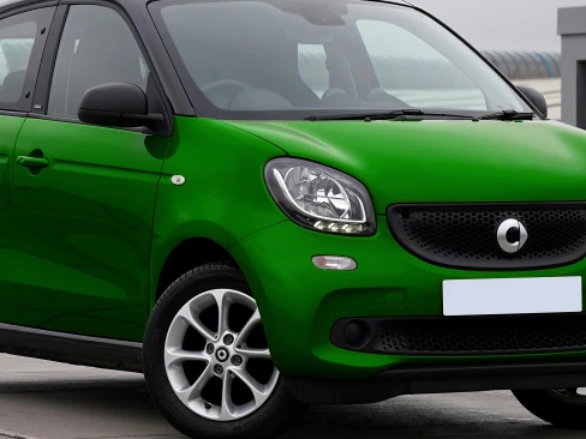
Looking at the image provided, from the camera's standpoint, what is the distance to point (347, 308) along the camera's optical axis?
10637mm

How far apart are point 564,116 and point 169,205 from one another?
2439 centimetres

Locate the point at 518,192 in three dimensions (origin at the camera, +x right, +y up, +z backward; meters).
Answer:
(0.77, 0.09, -10.99)

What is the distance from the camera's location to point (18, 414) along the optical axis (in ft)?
42.9

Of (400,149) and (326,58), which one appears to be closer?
(400,149)

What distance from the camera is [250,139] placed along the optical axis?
11.2m

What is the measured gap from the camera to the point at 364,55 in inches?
531

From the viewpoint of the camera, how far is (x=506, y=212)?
35.9ft

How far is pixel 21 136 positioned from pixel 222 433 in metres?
2.51

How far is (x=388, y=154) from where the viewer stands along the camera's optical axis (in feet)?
36.3

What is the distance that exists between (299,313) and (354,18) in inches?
129

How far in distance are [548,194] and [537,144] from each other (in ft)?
1.84

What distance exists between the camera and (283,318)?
10650mm

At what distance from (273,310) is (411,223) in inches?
21.9

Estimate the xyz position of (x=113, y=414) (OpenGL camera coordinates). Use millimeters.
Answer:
(-734, -797, -13142)

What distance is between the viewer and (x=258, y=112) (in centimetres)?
1184

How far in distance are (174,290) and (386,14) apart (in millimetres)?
2893

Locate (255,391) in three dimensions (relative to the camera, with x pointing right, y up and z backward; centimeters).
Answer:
(-13, -59, -1107)

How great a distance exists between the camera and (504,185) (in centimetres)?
1099
